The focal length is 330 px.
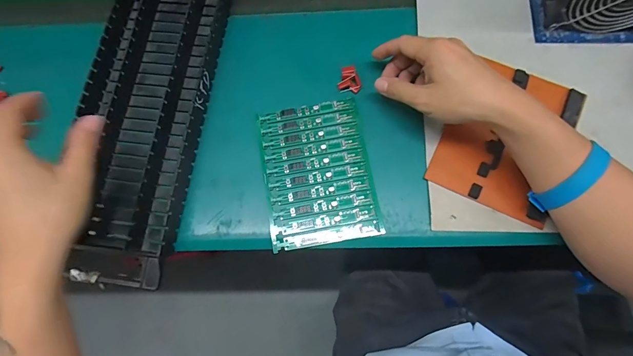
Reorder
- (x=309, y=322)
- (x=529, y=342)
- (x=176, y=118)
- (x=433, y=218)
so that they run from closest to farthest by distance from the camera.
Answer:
(x=433, y=218), (x=176, y=118), (x=529, y=342), (x=309, y=322)

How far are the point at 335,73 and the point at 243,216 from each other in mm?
206

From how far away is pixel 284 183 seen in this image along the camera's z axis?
37.8 centimetres

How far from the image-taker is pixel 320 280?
1.007 meters

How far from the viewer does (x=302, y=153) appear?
38.5 cm

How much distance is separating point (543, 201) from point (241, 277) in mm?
895

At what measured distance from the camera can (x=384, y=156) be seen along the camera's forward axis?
0.382 metres

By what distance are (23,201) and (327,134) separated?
27.9cm

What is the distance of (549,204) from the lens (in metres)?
0.323

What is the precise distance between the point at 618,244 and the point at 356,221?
238 mm

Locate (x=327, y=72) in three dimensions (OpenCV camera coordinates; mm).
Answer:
(14, -133, 418)

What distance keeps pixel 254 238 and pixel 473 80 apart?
27.1 cm

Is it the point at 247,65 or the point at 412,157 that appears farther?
the point at 247,65

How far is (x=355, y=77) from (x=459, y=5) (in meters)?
0.167

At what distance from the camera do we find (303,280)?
3.359ft

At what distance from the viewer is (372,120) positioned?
39.5cm

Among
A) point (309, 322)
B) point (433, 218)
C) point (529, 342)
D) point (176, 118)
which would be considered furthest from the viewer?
point (309, 322)

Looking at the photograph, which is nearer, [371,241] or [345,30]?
[371,241]

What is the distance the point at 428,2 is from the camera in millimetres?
422

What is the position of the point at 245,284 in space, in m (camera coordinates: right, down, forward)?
(-0.221, 0.334, 1.047)

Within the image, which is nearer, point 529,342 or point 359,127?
point 359,127

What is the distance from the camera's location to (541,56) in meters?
0.409

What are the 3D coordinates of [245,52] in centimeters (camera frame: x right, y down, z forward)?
(-9.1, -16.2, 43.0)
